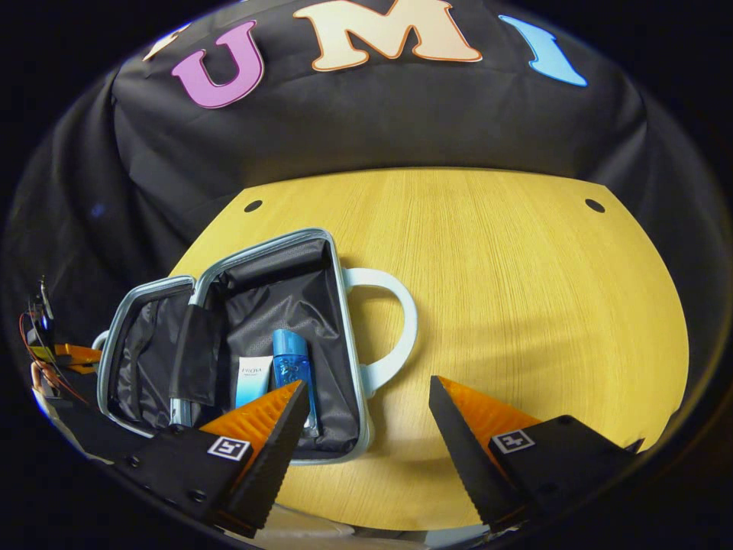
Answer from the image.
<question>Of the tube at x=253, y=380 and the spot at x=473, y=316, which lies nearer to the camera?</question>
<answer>tube at x=253, y=380</answer>
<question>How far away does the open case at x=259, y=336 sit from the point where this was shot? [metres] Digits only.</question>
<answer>0.300</answer>
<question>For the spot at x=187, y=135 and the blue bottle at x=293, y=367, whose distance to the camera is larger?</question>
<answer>spot at x=187, y=135</answer>
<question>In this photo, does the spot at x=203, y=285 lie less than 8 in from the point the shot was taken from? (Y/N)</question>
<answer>N</answer>
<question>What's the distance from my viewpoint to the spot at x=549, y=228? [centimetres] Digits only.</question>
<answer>35.9</answer>
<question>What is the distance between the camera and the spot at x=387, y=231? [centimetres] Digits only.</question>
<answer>42.8</answer>
